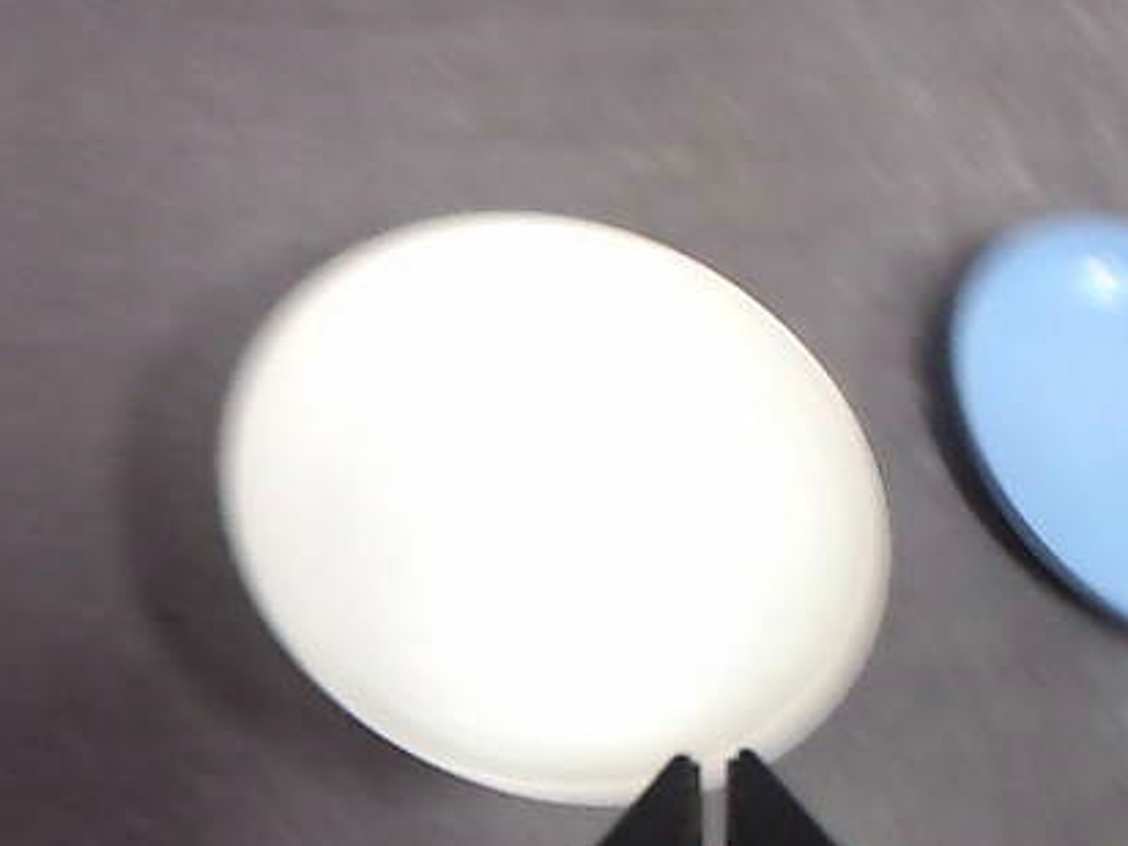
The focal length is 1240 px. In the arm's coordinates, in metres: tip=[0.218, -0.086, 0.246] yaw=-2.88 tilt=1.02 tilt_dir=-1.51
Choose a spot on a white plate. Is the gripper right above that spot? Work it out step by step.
White plate: pixel (554, 499)
Going straight down, the gripper lands: below the picture
Offset right in the picture ≈ 0.013 m
Offset up in the picture ≈ 0.185 m
Picture right, in the arm's axes = (cos(yaw), sin(yaw)) = (cos(-2.88), sin(-2.88)) = (-0.966, -0.259)
Picture up, in the arm's axes = (-sin(yaw), cos(yaw)) = (0.259, -0.966)
Move = offset right × picture right + offset up × picture up = 0.013 × (-0.966, -0.259) + 0.185 × (0.259, -0.966) = (0.035, -0.182) m
Target = tip + move = (0.218, -0.086) + (0.035, -0.182) = (0.253, -0.268) m
Length of the move = √(0.035² + (-0.182)²) = 0.185 m
Lined up (within 0.02 m)? 0.185 ≥ 0.02, so no
